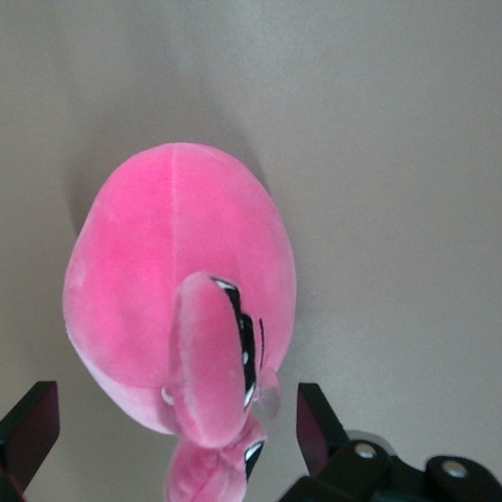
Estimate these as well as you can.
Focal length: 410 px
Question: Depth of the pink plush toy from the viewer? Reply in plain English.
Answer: In camera coordinates, the pink plush toy has a depth of 6.1 inches.

